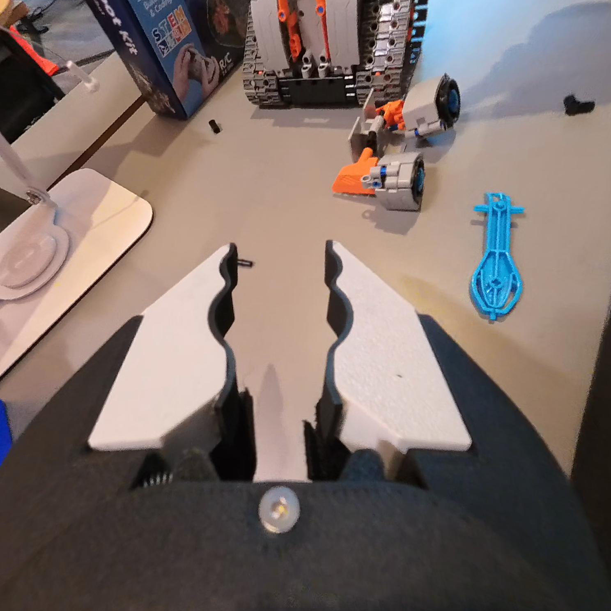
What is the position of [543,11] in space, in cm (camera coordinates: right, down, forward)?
(22.8, -28.7, 31.6)

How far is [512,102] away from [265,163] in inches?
8.48

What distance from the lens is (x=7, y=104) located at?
1.010 meters

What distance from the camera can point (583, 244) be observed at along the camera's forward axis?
21.7 cm

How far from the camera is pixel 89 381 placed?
0.072 metres

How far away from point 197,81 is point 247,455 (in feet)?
1.270

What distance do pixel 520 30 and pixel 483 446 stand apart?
0.417m

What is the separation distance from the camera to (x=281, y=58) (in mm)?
277

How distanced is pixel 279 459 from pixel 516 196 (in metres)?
0.237

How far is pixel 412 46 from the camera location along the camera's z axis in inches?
12.99

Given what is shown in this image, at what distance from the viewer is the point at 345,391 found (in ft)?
0.242

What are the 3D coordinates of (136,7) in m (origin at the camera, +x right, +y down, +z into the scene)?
(-0.153, -0.269, 0.264)

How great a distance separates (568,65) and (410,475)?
1.239 ft

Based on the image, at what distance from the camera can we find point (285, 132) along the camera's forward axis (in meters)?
0.318

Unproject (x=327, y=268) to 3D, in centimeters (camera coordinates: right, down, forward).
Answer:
(0.8, -1.5, 12.7)

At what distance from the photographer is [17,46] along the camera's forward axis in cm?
96.5

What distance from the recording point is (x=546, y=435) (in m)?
0.181

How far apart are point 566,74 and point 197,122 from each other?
35.1 cm
